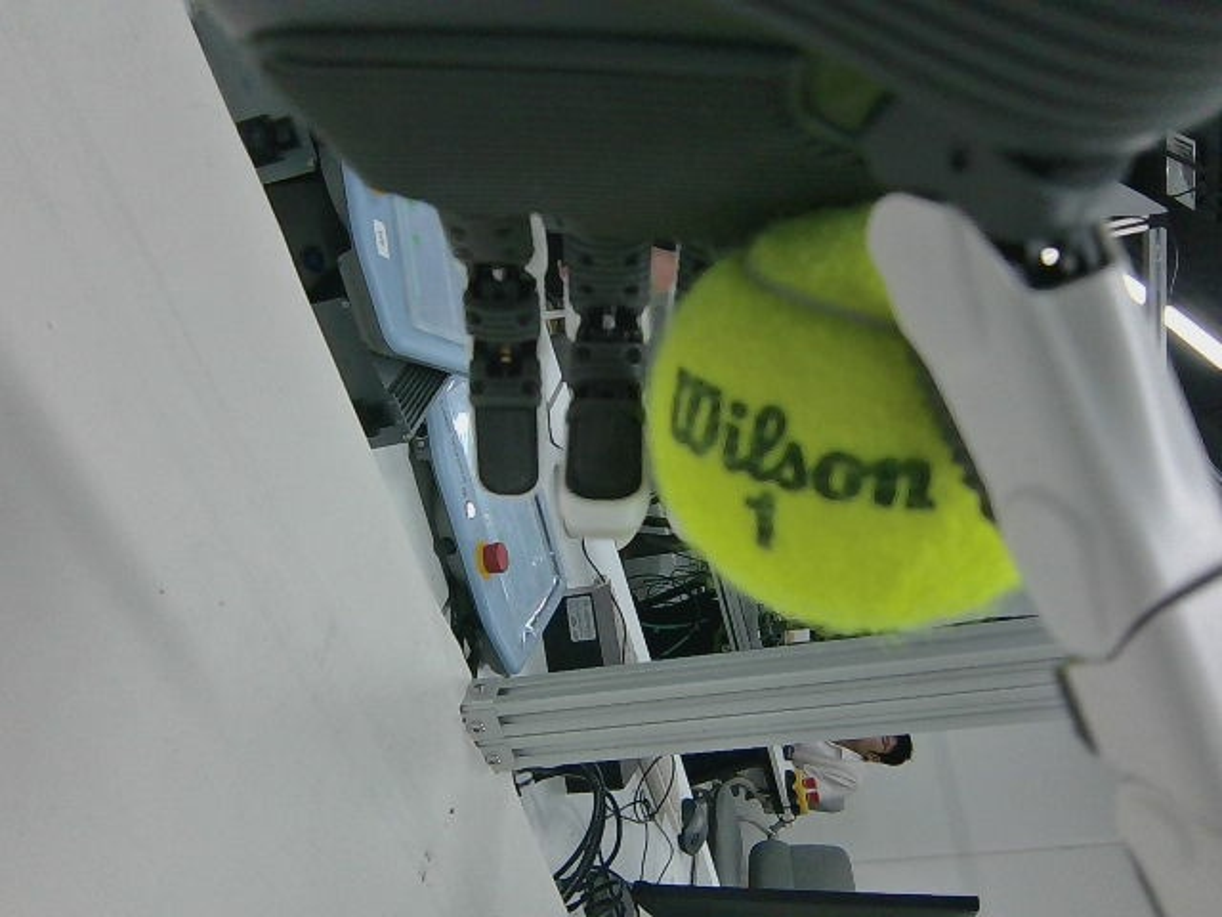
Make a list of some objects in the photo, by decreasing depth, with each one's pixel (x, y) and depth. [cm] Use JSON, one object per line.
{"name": "red emergency stop button", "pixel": [493, 558], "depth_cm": 83.4}
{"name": "aluminum profile beam", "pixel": [995, 671], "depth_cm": 55.4}

